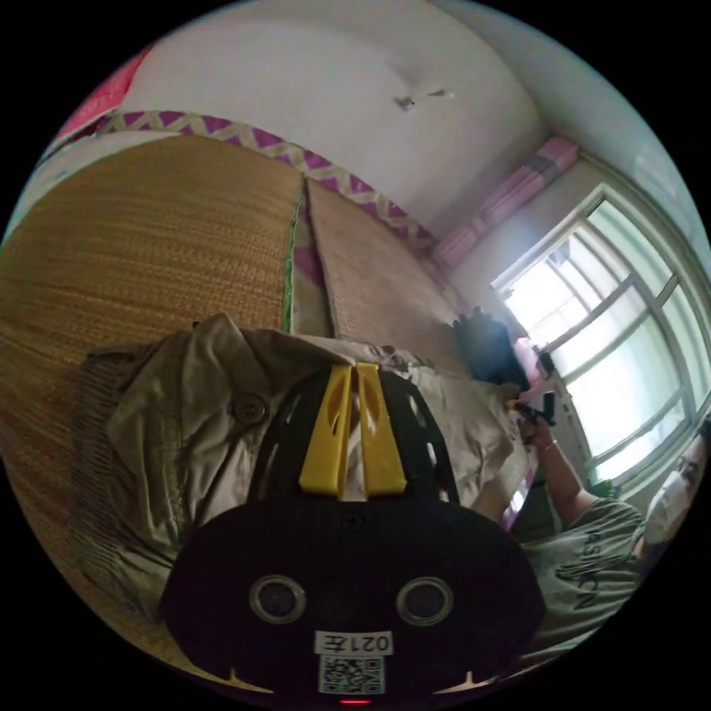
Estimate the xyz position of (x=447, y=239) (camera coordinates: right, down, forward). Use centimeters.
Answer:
(78.2, -107.7, 157.6)

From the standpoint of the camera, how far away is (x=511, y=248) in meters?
1.280

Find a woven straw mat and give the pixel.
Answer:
[134, 252]

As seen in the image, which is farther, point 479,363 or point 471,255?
point 471,255

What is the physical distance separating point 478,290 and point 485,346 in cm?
111.0

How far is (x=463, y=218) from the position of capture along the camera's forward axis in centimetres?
155.3

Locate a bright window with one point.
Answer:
[615, 325]

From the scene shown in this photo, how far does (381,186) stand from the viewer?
127.7cm

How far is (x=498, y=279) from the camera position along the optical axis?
1.394 metres

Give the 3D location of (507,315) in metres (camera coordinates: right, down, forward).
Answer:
(1.151, -0.347, 1.363)

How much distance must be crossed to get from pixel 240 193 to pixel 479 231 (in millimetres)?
1815

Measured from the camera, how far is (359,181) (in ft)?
3.962

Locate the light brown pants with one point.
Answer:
(185,438)

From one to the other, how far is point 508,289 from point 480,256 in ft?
1.236

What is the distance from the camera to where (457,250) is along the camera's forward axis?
157.3 cm

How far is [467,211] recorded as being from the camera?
1491 mm

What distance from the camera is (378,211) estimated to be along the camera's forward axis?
1.445 metres

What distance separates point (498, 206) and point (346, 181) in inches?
48.97

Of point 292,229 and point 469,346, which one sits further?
point 469,346

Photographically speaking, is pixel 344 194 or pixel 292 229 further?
pixel 344 194
